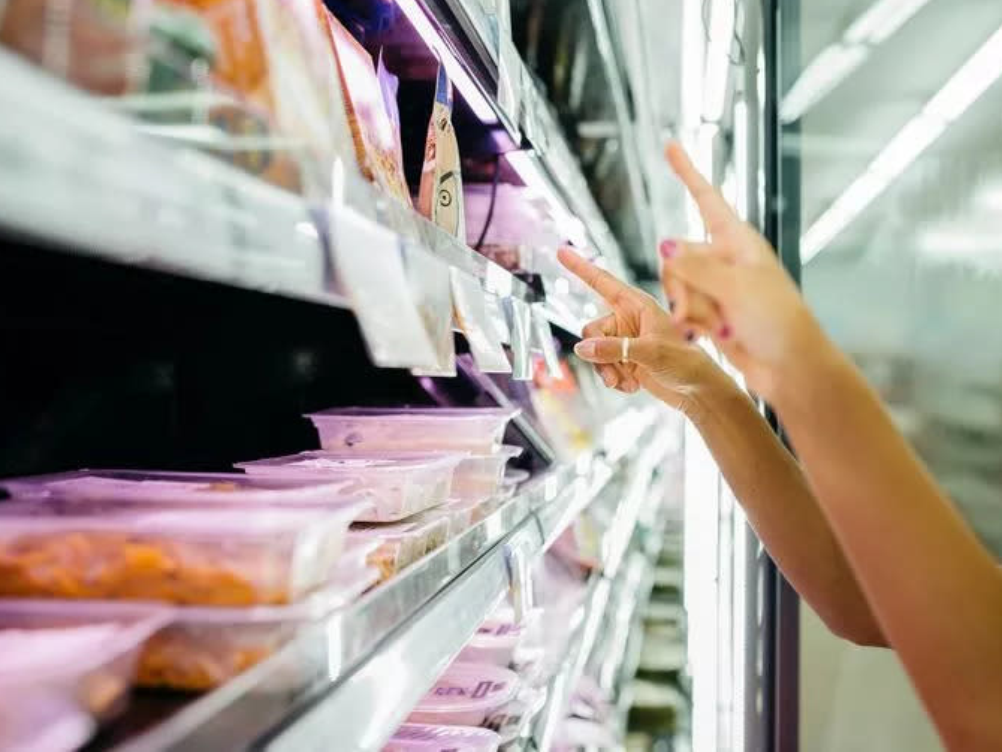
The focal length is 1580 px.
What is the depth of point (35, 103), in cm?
56.5
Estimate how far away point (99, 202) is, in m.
0.589
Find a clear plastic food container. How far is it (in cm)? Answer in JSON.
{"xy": [145, 549], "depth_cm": 73.0}
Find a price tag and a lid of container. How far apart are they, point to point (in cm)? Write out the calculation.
Price tag: pixel (379, 290), depth ≈ 80.4 cm
Lid of container: pixel (142, 518), depth ≈ 74.5 cm
Gap across the image ≈ 15.5 cm
Depth gap = 80.4 - 74.5 = 5.9 cm
Straight-line distance = √(gap across the image² + depth gap²) = √(15.5² + 5.9²) = 16.6 cm
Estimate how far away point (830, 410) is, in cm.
78.7
